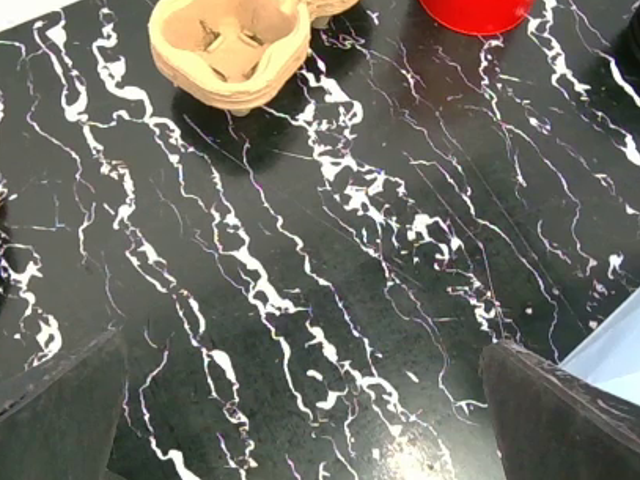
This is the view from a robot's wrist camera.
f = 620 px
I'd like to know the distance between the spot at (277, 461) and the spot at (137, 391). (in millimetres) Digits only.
108
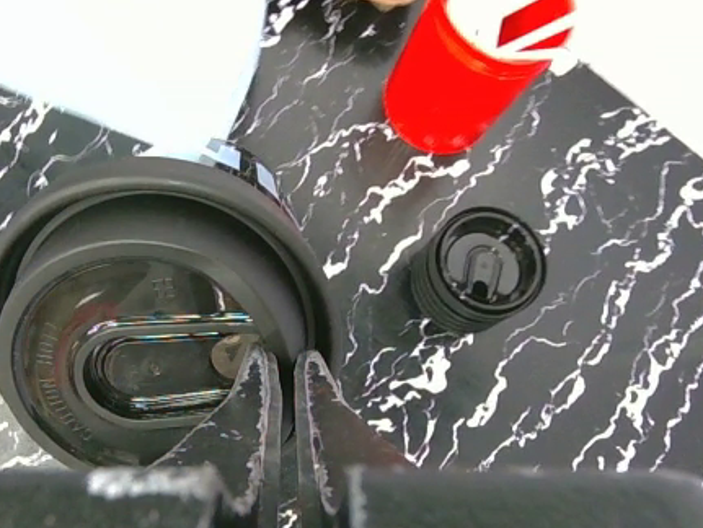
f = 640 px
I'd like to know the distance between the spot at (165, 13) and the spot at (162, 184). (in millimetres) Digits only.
270
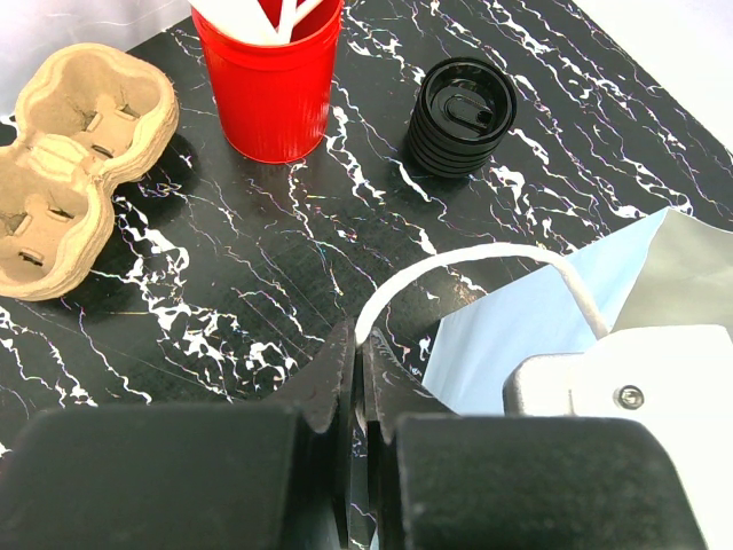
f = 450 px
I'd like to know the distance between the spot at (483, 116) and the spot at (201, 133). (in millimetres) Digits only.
273
